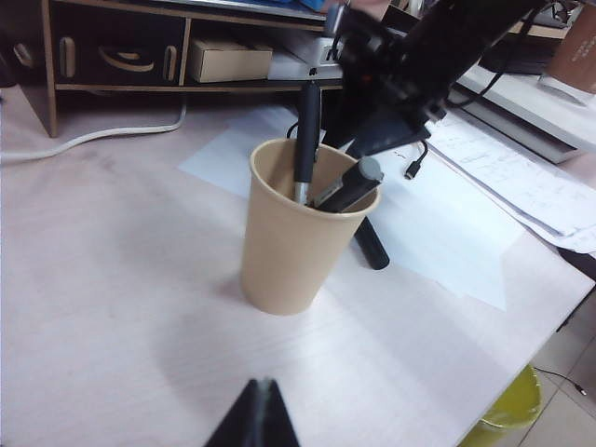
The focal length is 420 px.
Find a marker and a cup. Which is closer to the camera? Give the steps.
Marker: at (363, 177), depth: about 19.6 cm
Cup: at (294, 242), depth: about 22.4 cm
Comparison: 19.6 < 22.4
Answer: marker
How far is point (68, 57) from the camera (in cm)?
31.1
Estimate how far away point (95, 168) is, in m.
0.330
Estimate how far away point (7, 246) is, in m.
0.252
